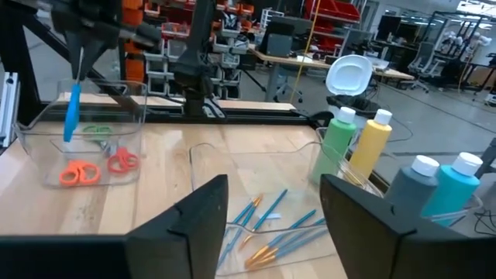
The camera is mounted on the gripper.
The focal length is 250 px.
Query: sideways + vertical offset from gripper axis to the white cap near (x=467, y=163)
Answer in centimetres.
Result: Aligning the claw with the white cap near (x=467, y=163) in the tool frame takes 30.1 centimetres right and 9.9 centimetres down.
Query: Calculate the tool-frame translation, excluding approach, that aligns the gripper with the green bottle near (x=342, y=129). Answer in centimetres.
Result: Move the gripper 16.0 centimetres right and 8.6 centimetres down.
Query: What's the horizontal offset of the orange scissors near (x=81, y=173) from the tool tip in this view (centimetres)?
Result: Something like 28.0 centimetres left.
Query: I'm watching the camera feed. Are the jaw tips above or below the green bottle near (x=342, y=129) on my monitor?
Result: The jaw tips appear below the green bottle near (x=342, y=129) in the picture.
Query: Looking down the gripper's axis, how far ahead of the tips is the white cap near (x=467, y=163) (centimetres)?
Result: 22.4 centimetres along the approach axis.
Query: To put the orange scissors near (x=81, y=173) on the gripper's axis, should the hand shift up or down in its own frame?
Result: Move down.
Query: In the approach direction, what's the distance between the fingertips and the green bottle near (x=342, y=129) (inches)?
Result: Approximately 13.5 inches.
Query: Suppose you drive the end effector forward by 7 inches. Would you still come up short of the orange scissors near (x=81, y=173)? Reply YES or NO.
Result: YES.
